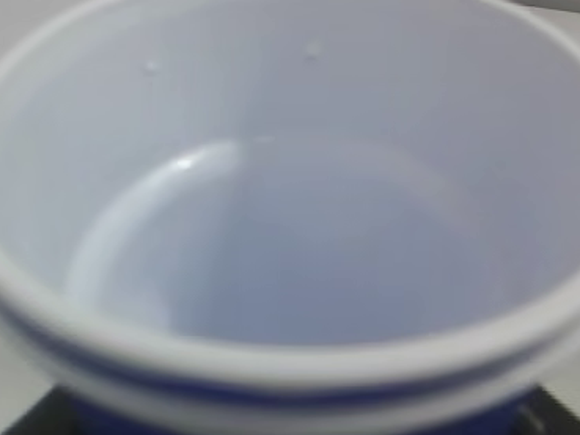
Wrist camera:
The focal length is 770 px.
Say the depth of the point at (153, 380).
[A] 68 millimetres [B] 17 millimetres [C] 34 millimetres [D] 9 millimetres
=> [A]
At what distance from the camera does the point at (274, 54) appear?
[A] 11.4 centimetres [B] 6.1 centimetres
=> [A]
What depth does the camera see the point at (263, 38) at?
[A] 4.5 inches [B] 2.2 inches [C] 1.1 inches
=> [A]
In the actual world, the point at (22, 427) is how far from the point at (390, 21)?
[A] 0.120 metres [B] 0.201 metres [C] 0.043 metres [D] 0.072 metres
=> [D]
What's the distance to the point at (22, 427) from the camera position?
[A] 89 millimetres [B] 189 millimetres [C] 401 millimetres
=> [A]
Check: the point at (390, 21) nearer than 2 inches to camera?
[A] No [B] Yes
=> [A]
